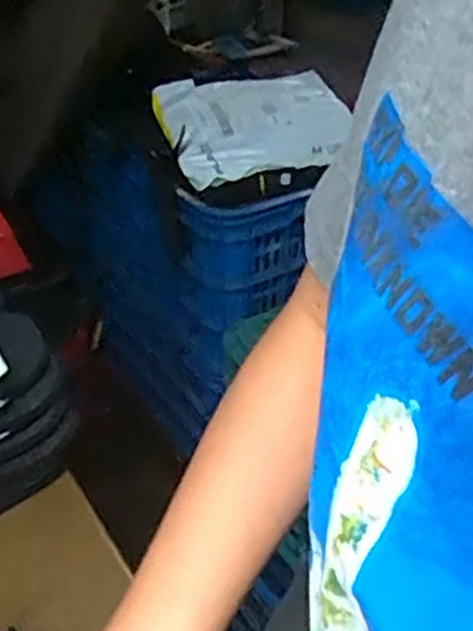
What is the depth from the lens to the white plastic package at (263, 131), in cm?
117.9
